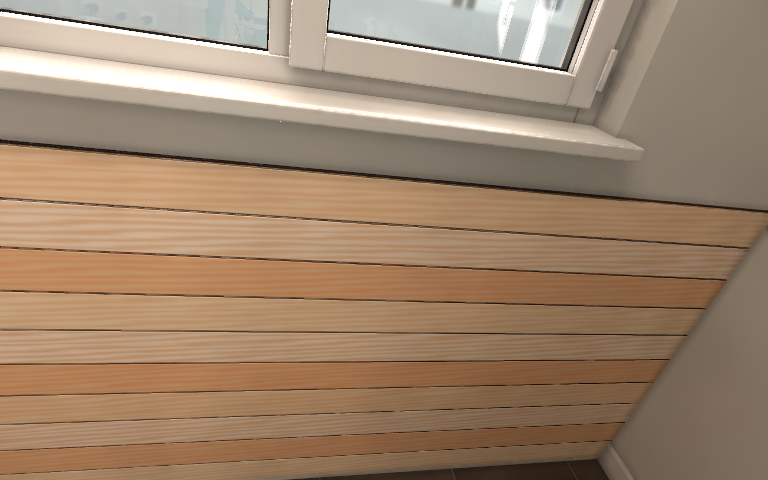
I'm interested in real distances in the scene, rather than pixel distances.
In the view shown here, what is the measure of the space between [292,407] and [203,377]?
0.255 m

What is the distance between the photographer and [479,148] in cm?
85.1

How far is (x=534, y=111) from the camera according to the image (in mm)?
918

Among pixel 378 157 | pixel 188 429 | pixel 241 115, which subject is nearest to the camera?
pixel 241 115

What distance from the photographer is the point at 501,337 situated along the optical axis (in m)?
1.141

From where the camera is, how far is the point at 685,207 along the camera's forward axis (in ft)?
3.284

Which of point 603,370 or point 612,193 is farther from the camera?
point 603,370

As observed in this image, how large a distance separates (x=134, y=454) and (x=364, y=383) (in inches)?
26.01

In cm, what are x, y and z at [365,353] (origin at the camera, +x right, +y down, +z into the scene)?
(-4.8, 29.3, 109.1)

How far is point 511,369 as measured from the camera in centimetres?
122.1

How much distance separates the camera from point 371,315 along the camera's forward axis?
1.024 meters

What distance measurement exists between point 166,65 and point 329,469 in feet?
3.991

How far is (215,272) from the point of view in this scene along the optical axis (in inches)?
35.06

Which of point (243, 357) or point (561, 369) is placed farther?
point (561, 369)

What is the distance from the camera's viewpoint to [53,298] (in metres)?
0.862

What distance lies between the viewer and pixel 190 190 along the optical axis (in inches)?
31.02

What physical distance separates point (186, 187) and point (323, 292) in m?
0.364

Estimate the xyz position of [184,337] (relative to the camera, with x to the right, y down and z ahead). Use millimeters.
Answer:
(-458, 224, 969)

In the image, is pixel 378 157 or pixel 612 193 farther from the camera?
pixel 612 193

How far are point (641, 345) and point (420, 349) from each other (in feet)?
2.253

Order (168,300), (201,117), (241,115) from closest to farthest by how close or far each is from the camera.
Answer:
1. (241,115)
2. (201,117)
3. (168,300)

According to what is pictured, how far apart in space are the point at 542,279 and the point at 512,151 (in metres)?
0.360

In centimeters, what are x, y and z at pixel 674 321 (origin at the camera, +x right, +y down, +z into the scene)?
(84.2, 23.6, 122.2)
